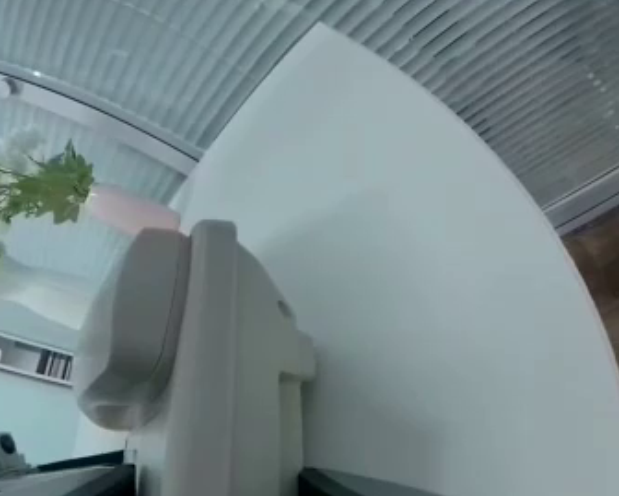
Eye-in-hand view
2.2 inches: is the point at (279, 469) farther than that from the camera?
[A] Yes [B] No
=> [A] Yes
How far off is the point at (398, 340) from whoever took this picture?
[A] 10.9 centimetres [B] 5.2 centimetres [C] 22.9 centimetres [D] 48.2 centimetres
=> [A] 10.9 centimetres
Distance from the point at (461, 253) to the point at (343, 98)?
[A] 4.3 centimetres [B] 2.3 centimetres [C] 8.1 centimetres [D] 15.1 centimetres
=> [D] 15.1 centimetres
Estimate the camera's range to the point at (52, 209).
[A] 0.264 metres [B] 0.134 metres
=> [A] 0.264 metres
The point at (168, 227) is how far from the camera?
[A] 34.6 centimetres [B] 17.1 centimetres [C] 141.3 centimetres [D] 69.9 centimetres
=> [A] 34.6 centimetres
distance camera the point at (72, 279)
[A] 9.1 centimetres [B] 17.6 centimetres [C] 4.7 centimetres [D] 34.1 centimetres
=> [D] 34.1 centimetres
